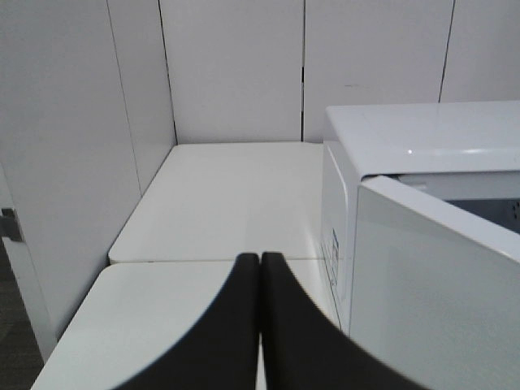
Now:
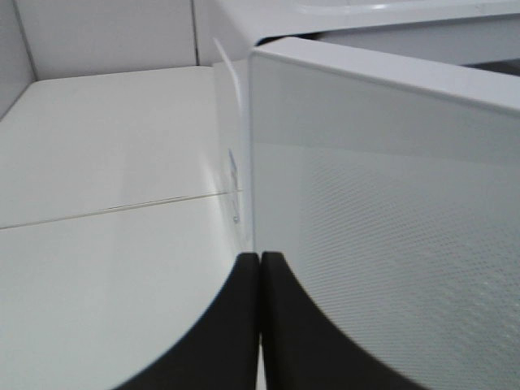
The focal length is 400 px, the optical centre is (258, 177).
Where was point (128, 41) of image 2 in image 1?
[251, 119]
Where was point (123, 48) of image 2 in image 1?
[246, 124]
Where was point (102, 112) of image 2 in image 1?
[226, 175]
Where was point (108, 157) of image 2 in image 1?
[231, 214]
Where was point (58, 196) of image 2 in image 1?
[197, 241]
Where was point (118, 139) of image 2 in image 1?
[238, 200]
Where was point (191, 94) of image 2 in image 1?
[296, 166]
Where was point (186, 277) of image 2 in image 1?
hidden
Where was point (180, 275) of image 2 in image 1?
hidden
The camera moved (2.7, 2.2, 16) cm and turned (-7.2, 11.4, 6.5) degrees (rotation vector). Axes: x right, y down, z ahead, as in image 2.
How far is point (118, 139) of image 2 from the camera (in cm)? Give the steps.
In image 1: (238, 200)
Lens distortion: small
Without the rotation = (238, 200) rotated by (7.2, -11.4, -6.5) degrees = (156, 156)
Disparity in x = 156 - 118 = 38 px
Pixels from centre = 156 - 258 = -102 px
Depth = (focal length * move right - pixels from centre * move ahead) / disparity = (400 * 2.7 - (-102) * 16) / 38 = (1080 - (-1632)) / 38 = 2712 / 38 = 71.4 cm
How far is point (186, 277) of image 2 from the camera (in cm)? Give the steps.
In image 1: hidden, so can't triangulate
Depth ≈ 42.7 cm
